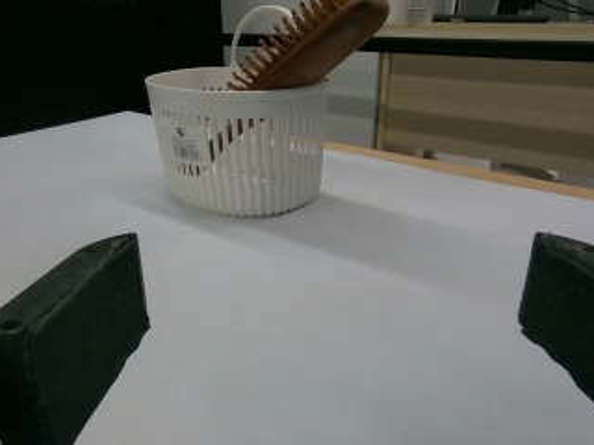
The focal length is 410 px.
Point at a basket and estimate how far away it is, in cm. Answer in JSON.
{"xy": [240, 138], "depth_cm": 29.5}
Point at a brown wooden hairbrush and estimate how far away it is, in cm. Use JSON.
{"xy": [325, 32], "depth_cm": 25.0}
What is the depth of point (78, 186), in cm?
39.5
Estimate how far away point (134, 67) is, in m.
1.532
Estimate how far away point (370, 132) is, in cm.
154.5
